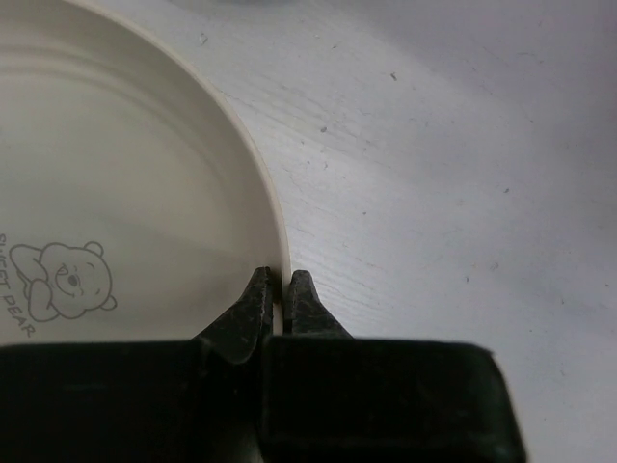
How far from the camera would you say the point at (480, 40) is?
0.187 metres

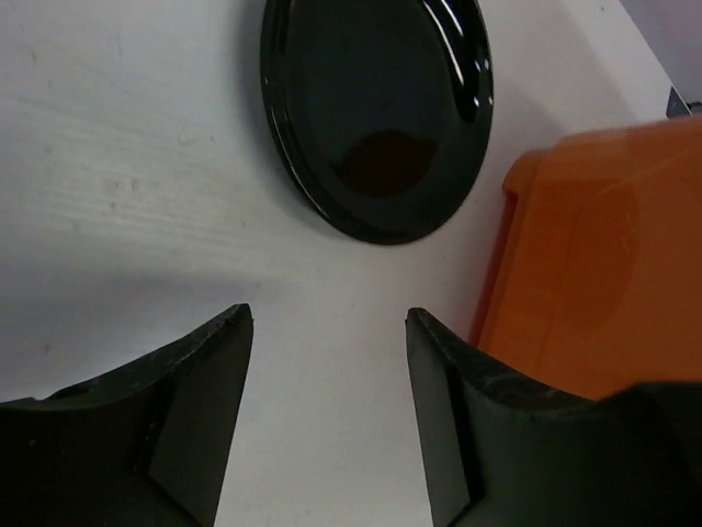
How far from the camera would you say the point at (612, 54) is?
0.378 metres

